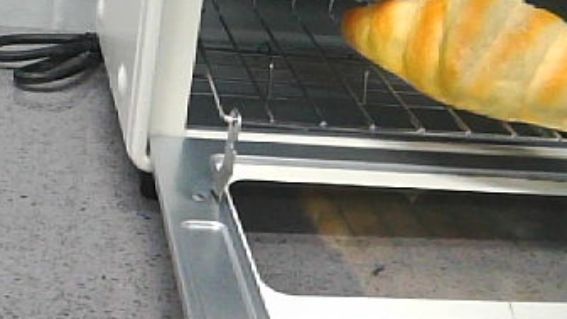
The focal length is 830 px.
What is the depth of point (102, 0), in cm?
52.3
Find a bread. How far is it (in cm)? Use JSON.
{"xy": [483, 51], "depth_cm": 37.3}
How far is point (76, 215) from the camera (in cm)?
41.0
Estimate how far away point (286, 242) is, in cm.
41.1
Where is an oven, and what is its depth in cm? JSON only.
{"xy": [475, 264], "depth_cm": 41.5}
